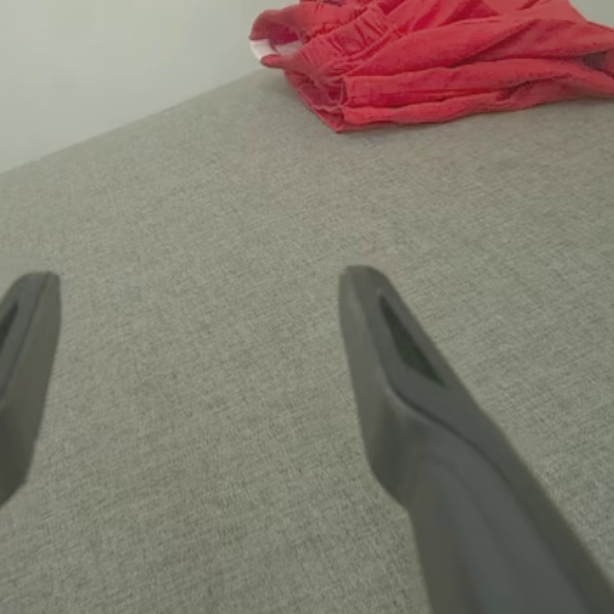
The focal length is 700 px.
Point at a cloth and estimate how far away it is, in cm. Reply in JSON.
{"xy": [425, 50], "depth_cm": 33.2}
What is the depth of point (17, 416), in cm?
8.9
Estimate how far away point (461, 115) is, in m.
0.334
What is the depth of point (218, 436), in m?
0.220
